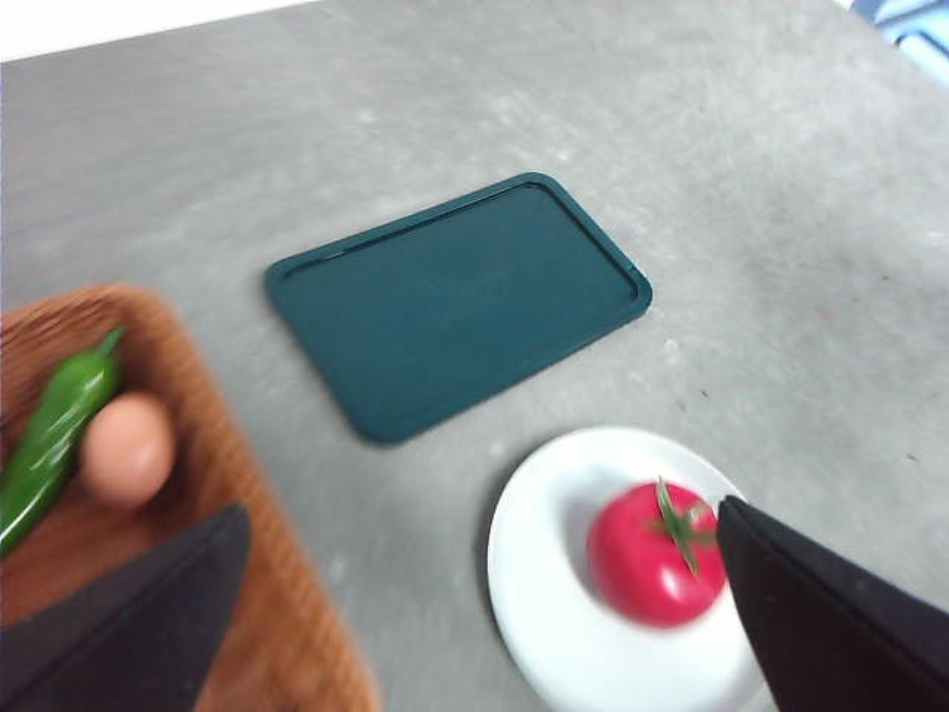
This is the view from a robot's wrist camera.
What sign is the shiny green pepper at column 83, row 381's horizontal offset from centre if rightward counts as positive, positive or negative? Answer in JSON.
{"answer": "negative"}
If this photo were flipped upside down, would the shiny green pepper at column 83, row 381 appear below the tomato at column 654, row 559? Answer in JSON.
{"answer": "yes"}
